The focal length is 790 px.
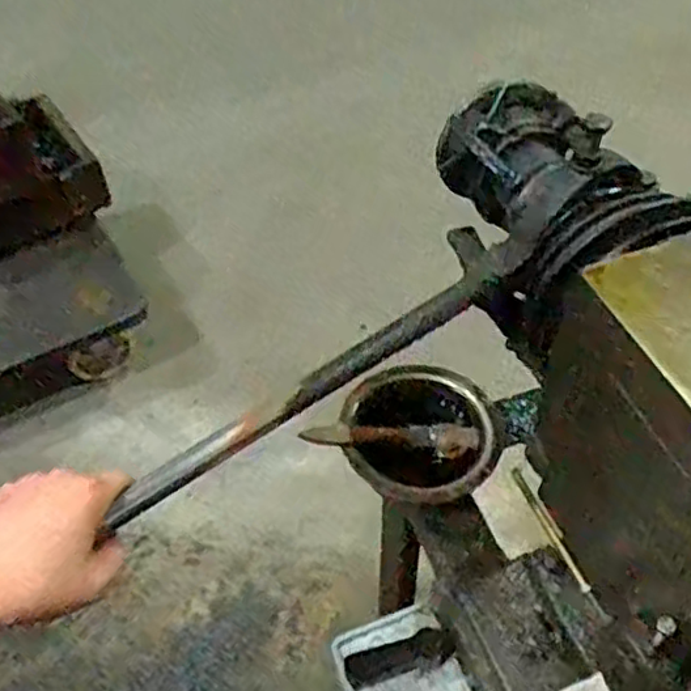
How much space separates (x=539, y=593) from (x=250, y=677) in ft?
2.814

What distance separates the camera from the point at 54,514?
1.390 ft

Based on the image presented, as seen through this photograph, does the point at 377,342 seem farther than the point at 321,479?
No

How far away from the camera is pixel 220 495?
1446mm

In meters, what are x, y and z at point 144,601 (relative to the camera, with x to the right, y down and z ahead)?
(-0.352, 0.449, 1.376)

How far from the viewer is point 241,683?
1322 mm

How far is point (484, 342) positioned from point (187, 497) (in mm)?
818

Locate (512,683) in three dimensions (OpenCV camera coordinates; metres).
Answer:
(0.128, 0.259, 0.599)

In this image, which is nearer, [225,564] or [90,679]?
[90,679]

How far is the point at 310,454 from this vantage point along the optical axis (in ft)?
4.724

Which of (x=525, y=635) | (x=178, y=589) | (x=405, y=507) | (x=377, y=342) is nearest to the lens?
(x=377, y=342)

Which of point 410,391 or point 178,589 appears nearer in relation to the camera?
point 410,391

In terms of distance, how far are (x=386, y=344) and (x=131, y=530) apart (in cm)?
105.4

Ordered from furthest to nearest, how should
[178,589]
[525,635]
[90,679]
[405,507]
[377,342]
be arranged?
[178,589], [90,679], [405,507], [525,635], [377,342]

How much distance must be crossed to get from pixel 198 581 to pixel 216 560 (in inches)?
1.88

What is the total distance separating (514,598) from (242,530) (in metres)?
0.882

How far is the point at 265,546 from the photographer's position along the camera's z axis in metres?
1.428

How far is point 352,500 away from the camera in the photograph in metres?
1.427

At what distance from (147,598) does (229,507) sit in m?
0.211

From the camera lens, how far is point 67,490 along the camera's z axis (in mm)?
438

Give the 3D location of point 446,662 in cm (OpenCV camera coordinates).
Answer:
(8.2, 25.7, 63.4)

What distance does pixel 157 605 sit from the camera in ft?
4.520

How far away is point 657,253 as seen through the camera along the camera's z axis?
443 mm
